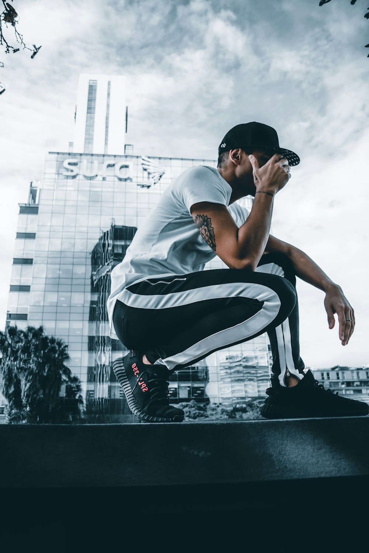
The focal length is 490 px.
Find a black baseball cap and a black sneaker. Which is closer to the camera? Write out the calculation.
Black baseball cap: at (255, 140), depth ≈ 181.5 cm
Black sneaker: at (146, 389), depth ≈ 156.7 cm
Comparison: 156.7 < 181.5
Closer: black sneaker
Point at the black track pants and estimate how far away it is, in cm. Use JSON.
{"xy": [214, 315], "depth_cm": 157.4}
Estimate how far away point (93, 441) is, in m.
1.153
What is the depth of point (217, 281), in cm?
157.9
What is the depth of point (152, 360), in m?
1.626
